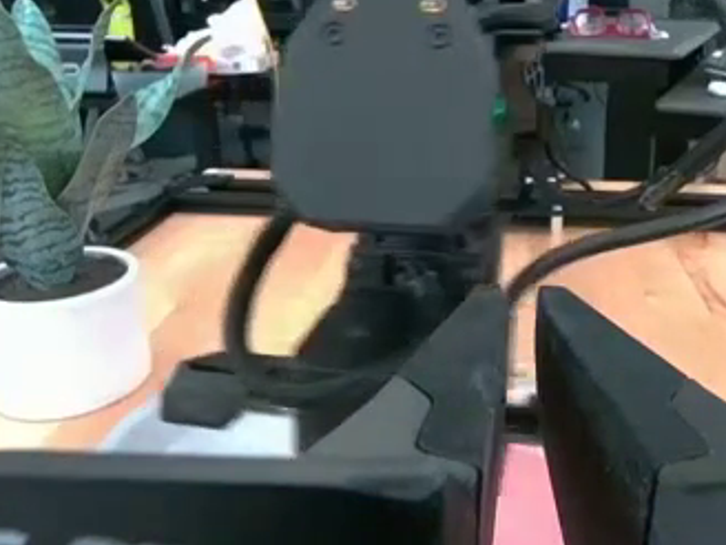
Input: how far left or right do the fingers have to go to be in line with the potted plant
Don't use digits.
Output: Left by twenty-four centimetres
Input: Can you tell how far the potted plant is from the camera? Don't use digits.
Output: Thirty-nine centimetres
